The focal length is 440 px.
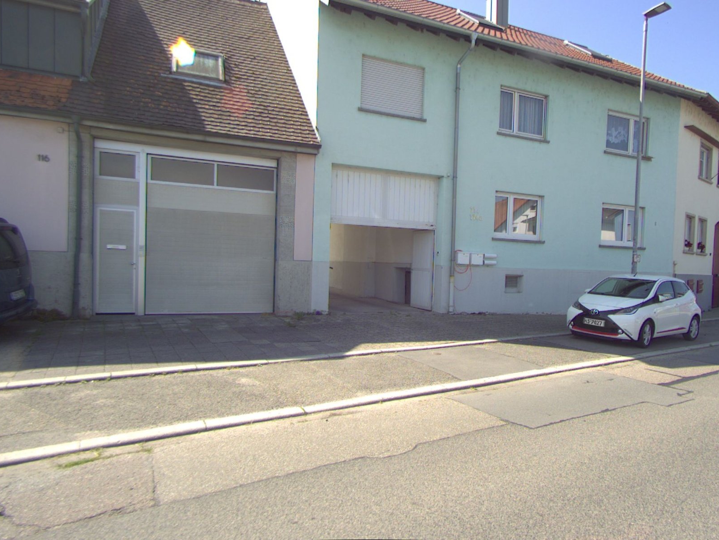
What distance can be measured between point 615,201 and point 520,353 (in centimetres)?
947

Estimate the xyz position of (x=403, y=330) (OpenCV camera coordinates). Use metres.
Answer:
(0.91, 1.18, 9.05)

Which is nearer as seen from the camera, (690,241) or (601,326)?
(601,326)

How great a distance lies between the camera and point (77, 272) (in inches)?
353

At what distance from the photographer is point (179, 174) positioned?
9.97 metres

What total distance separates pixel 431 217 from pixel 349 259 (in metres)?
4.66

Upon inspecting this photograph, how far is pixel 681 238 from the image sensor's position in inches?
652

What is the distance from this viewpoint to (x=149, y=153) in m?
9.73

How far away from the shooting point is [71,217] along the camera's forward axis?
350 inches

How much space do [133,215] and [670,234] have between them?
1681 cm

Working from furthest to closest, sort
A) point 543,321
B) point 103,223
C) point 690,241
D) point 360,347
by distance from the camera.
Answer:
point 690,241 > point 543,321 > point 103,223 > point 360,347

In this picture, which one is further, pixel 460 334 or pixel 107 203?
pixel 107 203

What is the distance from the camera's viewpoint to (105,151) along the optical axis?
943 cm

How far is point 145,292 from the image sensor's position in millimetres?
9816

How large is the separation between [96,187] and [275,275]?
407 centimetres

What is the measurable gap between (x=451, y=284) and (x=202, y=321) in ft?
21.5

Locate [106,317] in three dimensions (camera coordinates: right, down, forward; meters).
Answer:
(-4.87, 0.88, 8.68)

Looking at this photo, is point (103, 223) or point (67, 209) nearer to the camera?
point (67, 209)

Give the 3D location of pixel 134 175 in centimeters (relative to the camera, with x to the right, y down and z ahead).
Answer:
(-478, -193, 959)

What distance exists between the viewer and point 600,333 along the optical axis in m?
9.20

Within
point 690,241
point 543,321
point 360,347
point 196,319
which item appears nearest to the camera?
point 360,347

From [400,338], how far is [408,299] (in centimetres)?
484

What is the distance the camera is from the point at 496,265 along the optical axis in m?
12.6
